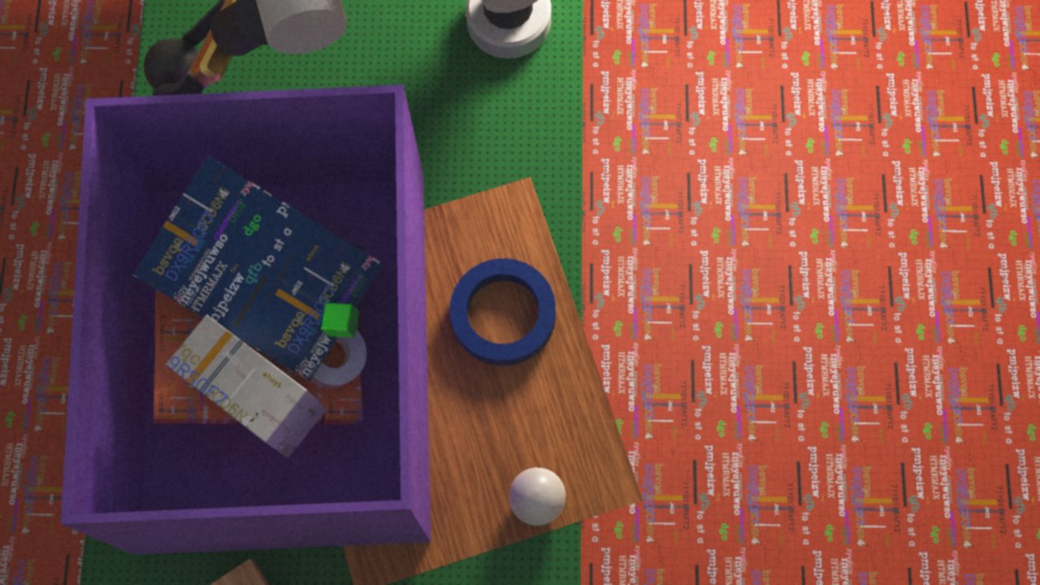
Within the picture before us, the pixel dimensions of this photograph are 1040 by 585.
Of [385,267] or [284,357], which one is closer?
[284,357]

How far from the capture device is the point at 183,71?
142.6 cm

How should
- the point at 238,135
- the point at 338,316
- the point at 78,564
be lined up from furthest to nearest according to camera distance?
1. the point at 78,564
2. the point at 238,135
3. the point at 338,316

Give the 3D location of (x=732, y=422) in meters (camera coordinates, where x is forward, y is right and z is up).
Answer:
(2.122, 0.325, -0.198)

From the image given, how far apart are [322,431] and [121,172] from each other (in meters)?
0.33

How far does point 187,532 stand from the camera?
1267 millimetres

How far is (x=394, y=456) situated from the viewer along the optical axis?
1.42 m

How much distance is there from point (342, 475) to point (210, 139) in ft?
1.20

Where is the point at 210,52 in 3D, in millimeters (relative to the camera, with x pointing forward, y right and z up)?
(1327, -296, 230)

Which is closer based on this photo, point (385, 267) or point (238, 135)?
point (238, 135)

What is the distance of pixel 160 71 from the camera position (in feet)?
4.67

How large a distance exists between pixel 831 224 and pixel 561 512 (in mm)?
1010

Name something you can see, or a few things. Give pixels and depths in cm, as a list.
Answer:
- ball [168, 61]: 142.1 cm
- book [256, 266]: 131.5 cm

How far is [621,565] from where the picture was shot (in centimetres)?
206.0

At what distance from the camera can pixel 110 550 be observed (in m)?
1.40

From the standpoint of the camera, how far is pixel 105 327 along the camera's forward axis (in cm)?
131.2

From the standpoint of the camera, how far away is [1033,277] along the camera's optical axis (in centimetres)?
218.1

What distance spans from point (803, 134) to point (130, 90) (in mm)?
1116
